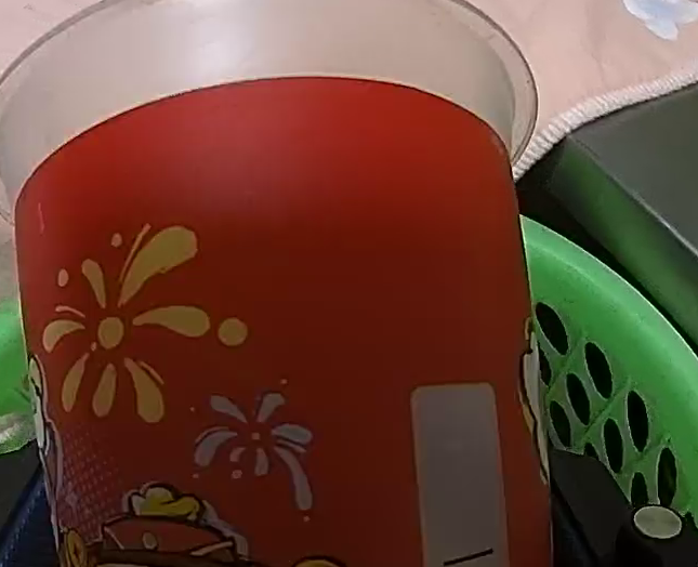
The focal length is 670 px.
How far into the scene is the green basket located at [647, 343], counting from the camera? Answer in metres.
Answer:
0.201 m
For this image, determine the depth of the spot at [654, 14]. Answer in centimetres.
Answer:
24.1 cm
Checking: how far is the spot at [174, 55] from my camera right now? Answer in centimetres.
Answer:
6.9 cm
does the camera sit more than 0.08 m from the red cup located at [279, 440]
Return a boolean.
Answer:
False
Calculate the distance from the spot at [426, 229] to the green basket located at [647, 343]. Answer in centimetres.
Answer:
16.0 cm
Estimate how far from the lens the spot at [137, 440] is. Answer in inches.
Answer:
2.4 in
